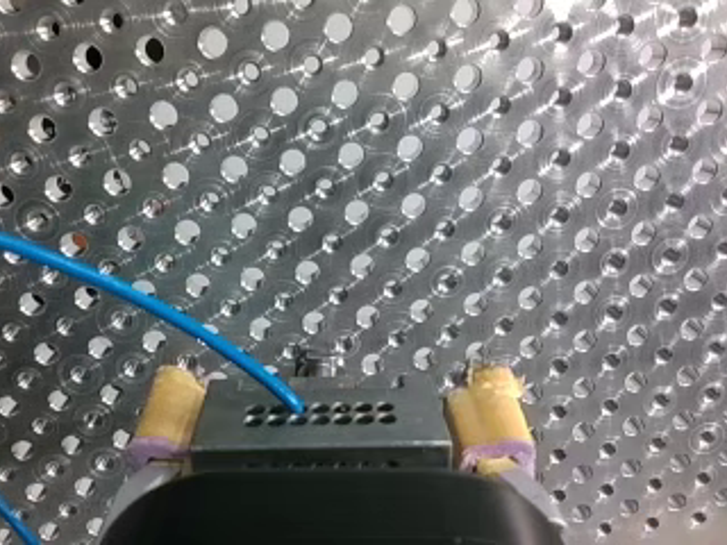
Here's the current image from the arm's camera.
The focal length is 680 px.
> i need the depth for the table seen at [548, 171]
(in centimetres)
23.9 centimetres.
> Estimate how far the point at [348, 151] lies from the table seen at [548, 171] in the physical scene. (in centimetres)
6.9 centimetres.
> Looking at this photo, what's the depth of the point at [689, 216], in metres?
0.249 metres.
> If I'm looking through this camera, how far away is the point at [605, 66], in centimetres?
22.9 centimetres.
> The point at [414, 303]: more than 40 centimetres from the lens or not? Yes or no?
No.
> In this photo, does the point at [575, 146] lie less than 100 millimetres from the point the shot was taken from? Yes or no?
No.
